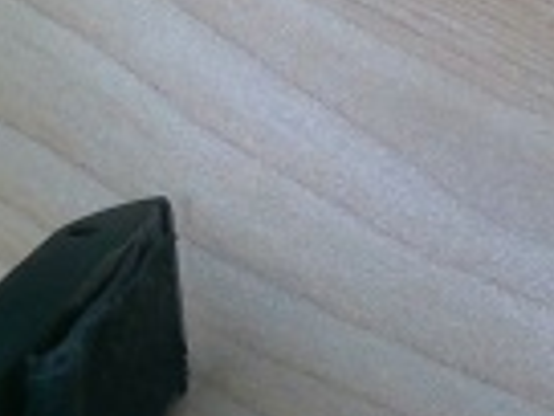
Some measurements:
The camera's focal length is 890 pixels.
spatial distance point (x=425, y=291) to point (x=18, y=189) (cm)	5.5
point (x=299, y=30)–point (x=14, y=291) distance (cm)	6.7
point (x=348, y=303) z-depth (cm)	10.9
